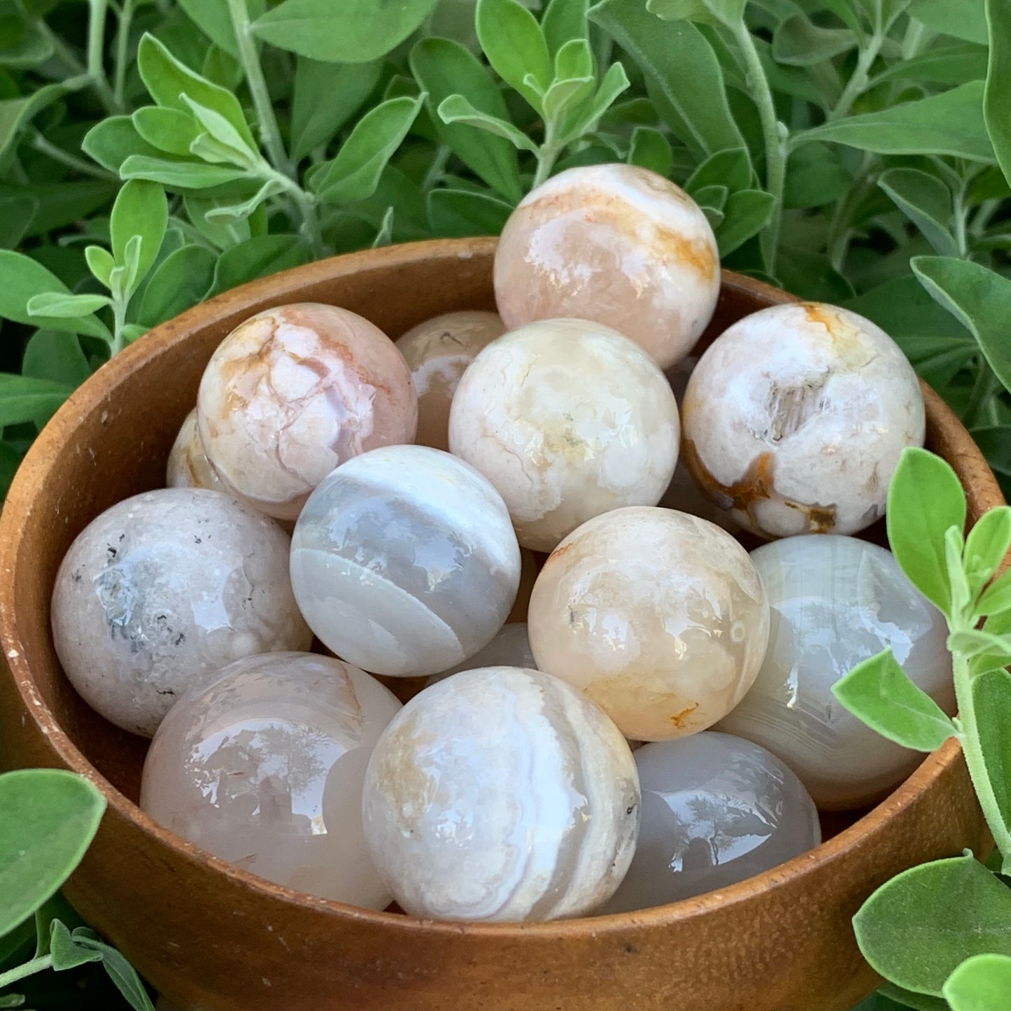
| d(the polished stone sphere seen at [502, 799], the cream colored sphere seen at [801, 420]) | 11.0 centimeters |
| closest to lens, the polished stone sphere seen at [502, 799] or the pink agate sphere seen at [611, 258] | the polished stone sphere |
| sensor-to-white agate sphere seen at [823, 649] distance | 35.9 centimeters |
